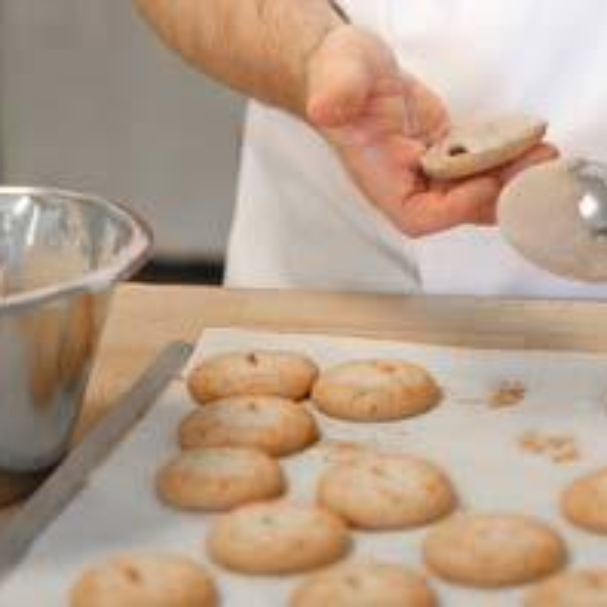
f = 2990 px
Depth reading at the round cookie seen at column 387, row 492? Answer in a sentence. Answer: Seen from the camera, the round cookie seen at column 387, row 492 lies at a depth of 4.4 ft.
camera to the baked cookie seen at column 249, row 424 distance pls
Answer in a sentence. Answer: Relative to the camera, the baked cookie seen at column 249, row 424 sits at a depth of 4.6 ft.
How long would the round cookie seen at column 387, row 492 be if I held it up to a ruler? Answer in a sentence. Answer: Physically, the round cookie seen at column 387, row 492 is about 0.2 ft in length.
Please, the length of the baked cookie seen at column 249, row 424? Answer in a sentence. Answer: Measured along its longest side, the baked cookie seen at column 249, row 424 is about 0.2 ft.
